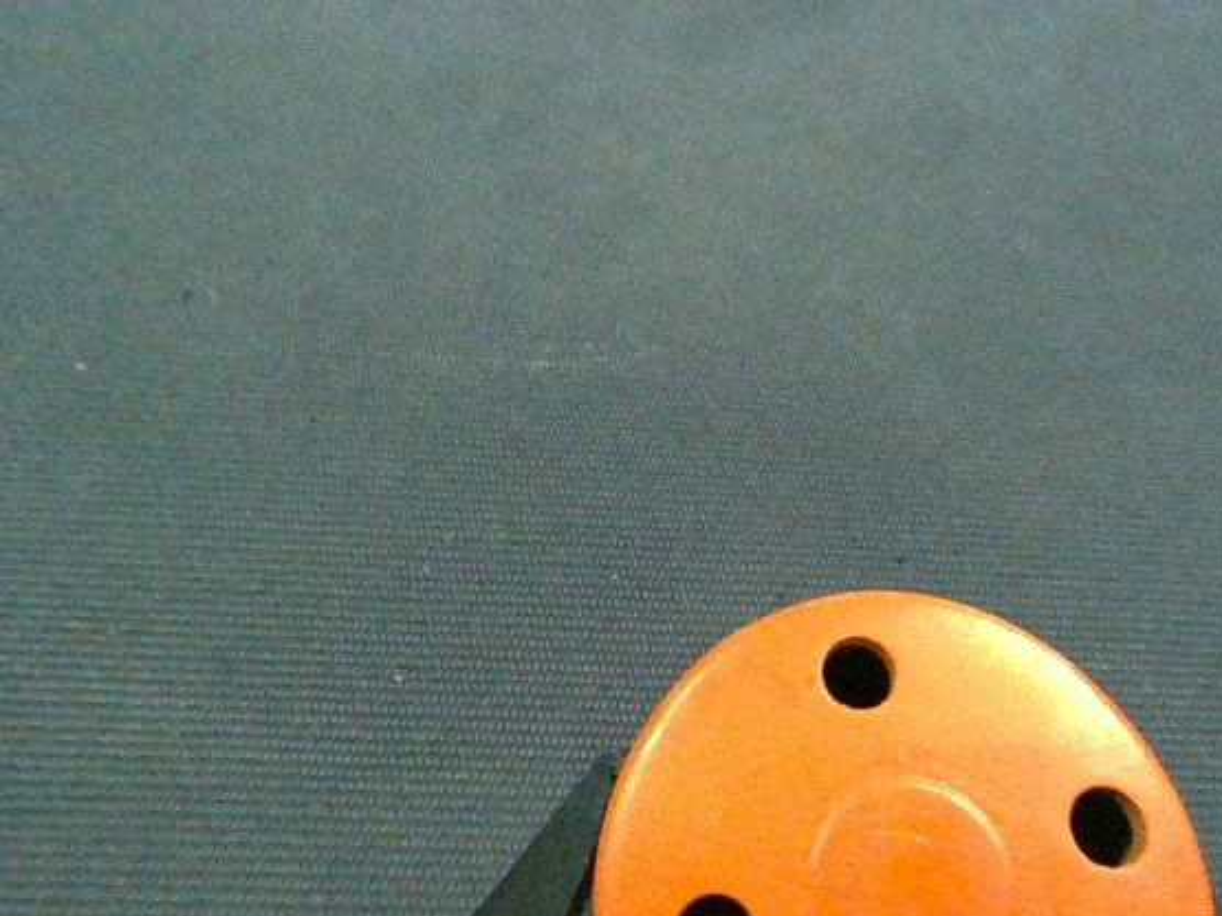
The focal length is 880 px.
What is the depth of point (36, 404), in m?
0.196
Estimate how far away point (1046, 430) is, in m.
0.219
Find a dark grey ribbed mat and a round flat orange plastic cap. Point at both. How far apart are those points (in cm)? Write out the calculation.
Dark grey ribbed mat: pixel (549, 329), depth ≈ 22.2 cm
Round flat orange plastic cap: pixel (908, 846), depth ≈ 6.6 cm
Gap across the image ≈ 9.7 cm
Depth gap = 22.2 − 6.6 = 15.6 cm
Distance = √(gap across the image² + depth gap²) = √(9.7² + 15.6²) = 18.4 cm
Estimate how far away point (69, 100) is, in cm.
25.4
